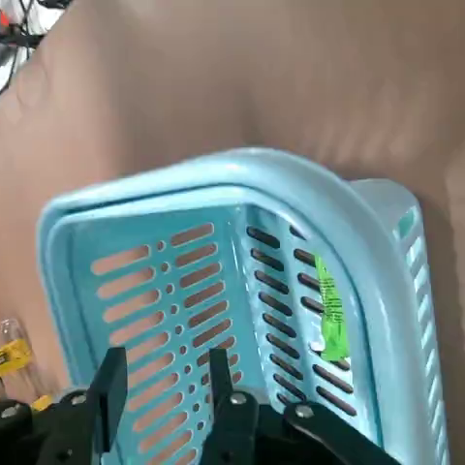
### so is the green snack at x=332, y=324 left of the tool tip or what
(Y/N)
N

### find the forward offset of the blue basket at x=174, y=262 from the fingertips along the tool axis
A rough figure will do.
0.17 m

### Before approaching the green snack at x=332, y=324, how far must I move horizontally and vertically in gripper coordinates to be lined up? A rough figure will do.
right 0.12 m; down 0.03 m

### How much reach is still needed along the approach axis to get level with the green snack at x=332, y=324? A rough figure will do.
0.12 m

